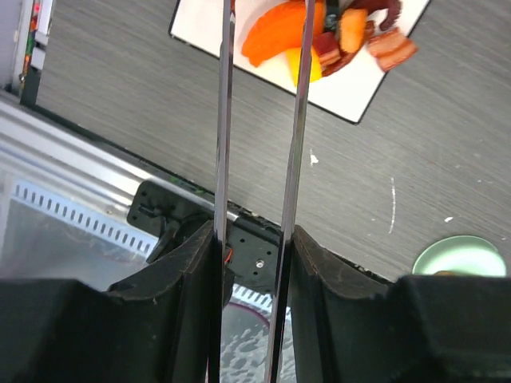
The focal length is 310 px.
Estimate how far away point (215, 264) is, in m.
0.123
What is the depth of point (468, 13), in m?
0.296
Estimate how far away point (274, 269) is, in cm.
43.8
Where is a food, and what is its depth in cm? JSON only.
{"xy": [354, 17], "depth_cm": 25.3}
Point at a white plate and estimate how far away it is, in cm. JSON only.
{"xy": [196, 25], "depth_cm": 29.8}
